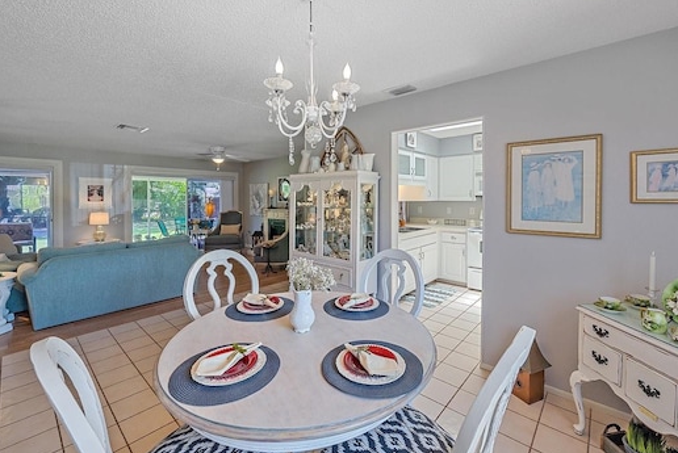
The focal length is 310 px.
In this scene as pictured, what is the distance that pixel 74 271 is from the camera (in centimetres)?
353

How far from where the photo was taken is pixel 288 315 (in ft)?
5.65

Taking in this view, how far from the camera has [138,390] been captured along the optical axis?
2382mm

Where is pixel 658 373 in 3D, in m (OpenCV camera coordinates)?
(1.52, 0.69, 1.42)

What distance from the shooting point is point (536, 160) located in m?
2.20

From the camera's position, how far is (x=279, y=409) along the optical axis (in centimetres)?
99

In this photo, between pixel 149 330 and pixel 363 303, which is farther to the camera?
pixel 149 330

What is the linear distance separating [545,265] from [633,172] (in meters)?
0.80

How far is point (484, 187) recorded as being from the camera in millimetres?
2482

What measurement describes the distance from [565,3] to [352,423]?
213 centimetres

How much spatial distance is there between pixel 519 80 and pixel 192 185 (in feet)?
26.4

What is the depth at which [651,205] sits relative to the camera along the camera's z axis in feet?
5.89

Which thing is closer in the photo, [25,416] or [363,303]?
[363,303]

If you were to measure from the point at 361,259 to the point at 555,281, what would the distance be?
173 centimetres

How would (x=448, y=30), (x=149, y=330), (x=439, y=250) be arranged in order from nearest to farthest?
(x=448, y=30)
(x=149, y=330)
(x=439, y=250)

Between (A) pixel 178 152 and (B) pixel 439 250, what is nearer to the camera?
(B) pixel 439 250

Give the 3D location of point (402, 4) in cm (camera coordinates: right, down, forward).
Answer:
(34, -115, 153)

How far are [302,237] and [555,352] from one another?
108 inches

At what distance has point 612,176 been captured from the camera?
1.91 meters

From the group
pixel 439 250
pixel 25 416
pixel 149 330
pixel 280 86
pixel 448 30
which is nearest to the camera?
pixel 280 86

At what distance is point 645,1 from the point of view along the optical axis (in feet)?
4.74

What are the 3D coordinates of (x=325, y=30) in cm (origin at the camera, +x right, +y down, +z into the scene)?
(-7, -117, 178)

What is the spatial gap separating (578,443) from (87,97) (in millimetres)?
4826
